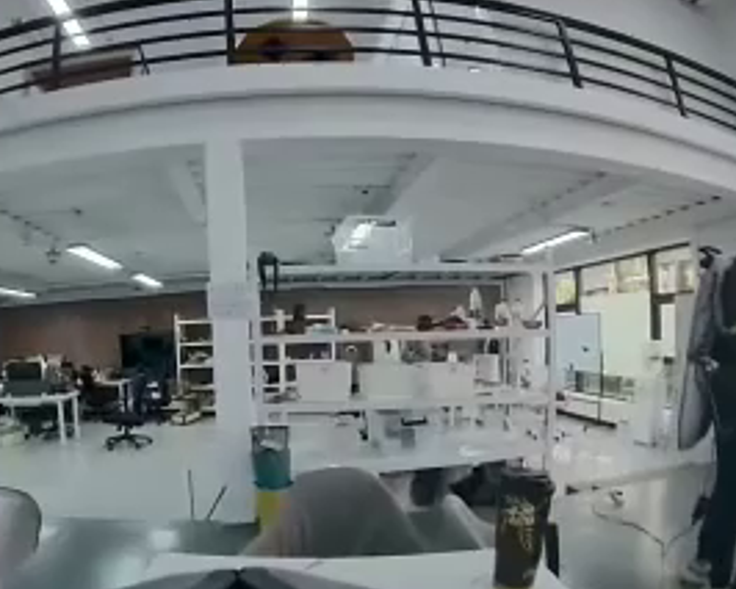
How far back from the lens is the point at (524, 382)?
2.84m
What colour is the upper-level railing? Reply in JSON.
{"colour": "black"}
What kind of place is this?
An open workshop or office
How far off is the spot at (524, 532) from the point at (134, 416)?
5.67m
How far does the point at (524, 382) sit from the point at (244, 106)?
2.49m
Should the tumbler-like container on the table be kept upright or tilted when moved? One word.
Upright
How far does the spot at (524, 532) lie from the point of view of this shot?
0.57m
